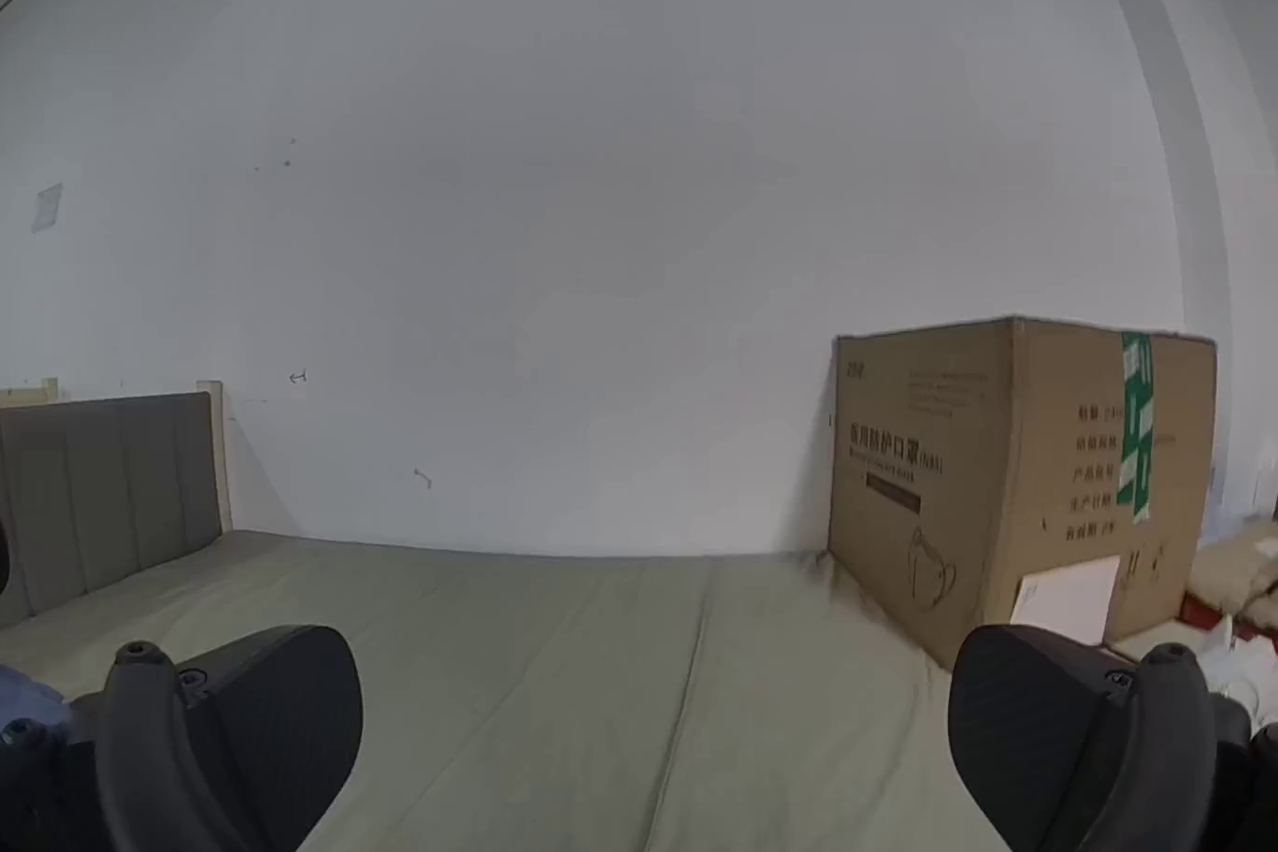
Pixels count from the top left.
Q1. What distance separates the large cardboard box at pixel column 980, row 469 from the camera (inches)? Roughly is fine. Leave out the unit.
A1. 24

